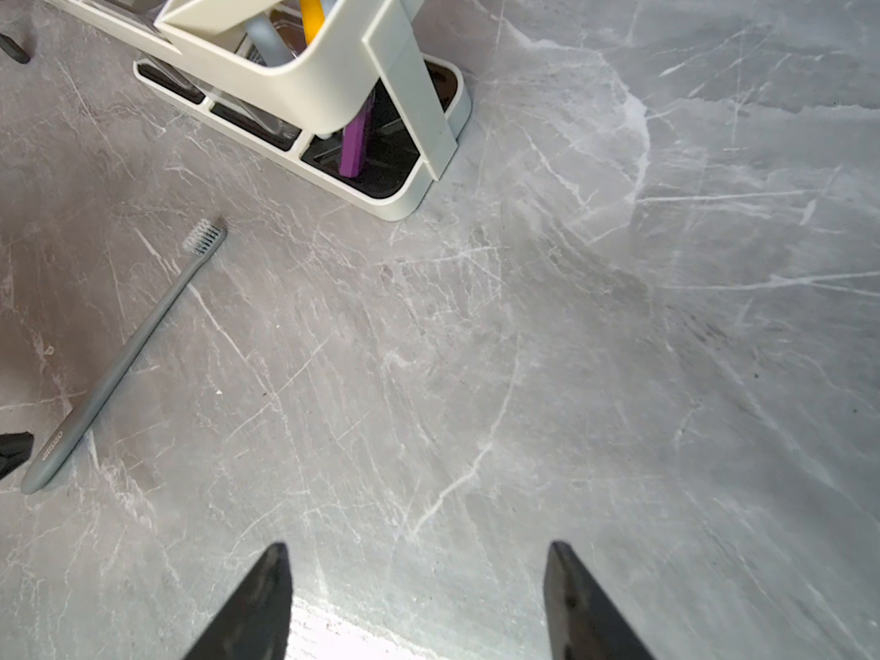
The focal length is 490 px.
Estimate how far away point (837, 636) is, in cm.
16.9
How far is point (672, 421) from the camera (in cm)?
19.9
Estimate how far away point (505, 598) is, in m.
0.20
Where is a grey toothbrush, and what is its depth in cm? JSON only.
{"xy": [204, 240], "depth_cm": 29.1}
